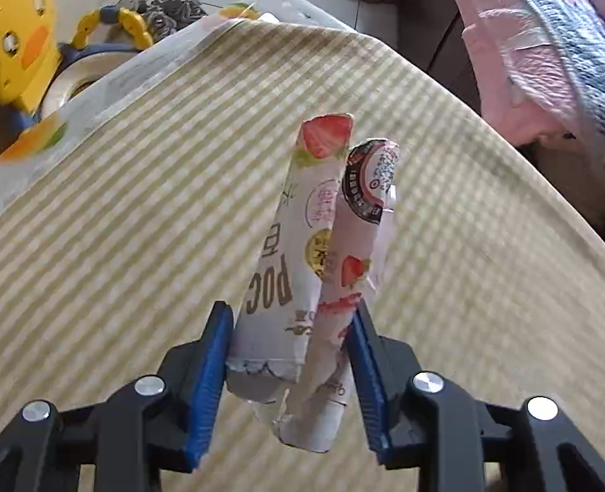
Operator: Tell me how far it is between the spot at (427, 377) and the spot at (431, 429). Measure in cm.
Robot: 1.4
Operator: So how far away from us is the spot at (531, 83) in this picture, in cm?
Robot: 34.2
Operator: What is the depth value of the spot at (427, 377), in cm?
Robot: 8.0
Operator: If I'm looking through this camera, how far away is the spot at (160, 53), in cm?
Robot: 22.5
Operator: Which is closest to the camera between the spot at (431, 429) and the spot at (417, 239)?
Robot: spot at (431, 429)
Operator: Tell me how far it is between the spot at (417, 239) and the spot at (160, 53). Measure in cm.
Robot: 20.5
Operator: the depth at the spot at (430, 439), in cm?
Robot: 6.6
